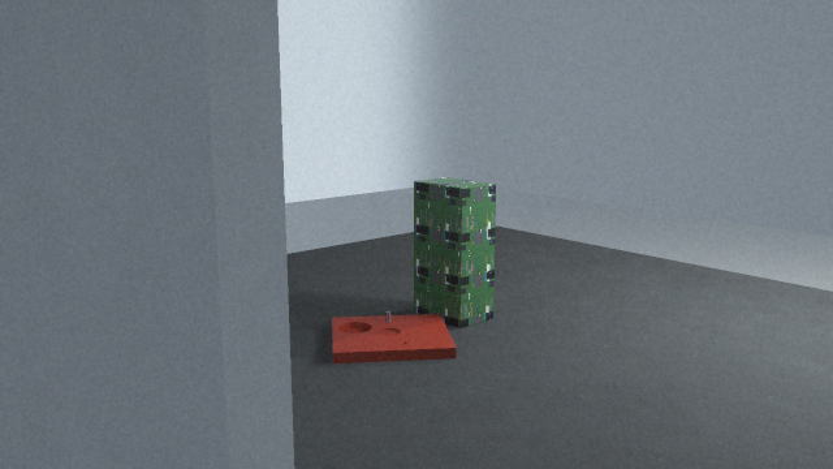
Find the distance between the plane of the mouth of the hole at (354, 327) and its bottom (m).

0.009

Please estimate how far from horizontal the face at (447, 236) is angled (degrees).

90

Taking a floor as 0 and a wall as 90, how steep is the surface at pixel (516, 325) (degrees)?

0

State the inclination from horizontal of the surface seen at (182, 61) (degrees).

90

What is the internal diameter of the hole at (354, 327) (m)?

0.048

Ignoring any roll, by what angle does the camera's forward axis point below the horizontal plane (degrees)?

12

